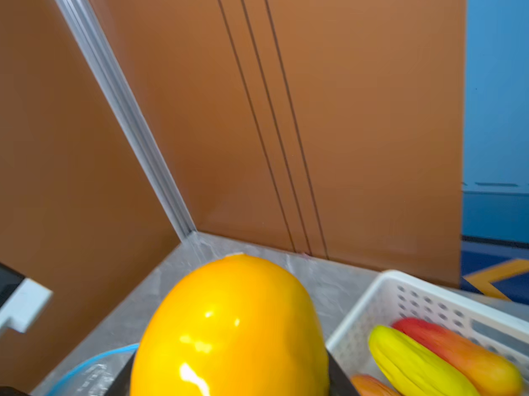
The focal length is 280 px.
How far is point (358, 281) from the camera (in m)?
0.480
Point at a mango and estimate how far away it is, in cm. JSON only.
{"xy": [231, 358], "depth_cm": 6.6}
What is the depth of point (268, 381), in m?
0.065
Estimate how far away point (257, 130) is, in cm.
48.6
